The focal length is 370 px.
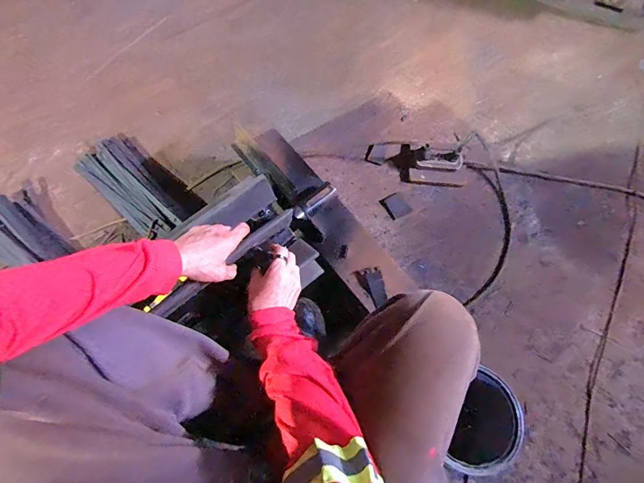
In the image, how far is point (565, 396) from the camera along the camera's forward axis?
2.684 ft

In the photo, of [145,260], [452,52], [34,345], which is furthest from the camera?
[452,52]

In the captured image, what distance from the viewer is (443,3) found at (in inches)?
47.40

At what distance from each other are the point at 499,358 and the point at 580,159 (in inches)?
24.00

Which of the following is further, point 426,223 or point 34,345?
point 426,223

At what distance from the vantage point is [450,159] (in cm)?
96.9

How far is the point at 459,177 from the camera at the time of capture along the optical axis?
979 mm

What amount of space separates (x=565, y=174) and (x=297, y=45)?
0.896m

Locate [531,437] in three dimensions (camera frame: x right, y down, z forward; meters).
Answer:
(0.452, 0.425, 0.792)

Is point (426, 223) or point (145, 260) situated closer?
point (145, 260)

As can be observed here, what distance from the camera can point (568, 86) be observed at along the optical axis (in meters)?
1.101

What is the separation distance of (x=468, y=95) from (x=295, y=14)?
627 mm

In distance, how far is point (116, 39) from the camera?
1177mm

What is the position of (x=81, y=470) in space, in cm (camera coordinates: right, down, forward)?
(-24.4, 23.2, 37.1)

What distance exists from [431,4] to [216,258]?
45.82 inches

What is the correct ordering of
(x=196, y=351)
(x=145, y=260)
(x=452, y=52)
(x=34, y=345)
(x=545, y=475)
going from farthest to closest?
(x=452, y=52)
(x=545, y=475)
(x=196, y=351)
(x=145, y=260)
(x=34, y=345)

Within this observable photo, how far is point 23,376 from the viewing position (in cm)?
35.7

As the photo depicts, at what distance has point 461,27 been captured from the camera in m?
1.180

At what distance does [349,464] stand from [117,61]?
1.308 m

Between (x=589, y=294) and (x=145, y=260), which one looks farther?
(x=589, y=294)

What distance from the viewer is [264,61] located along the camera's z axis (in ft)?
3.799

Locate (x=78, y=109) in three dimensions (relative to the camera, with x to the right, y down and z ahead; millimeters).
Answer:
(-718, -389, 1082)

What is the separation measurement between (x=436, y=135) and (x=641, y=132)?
59.5cm
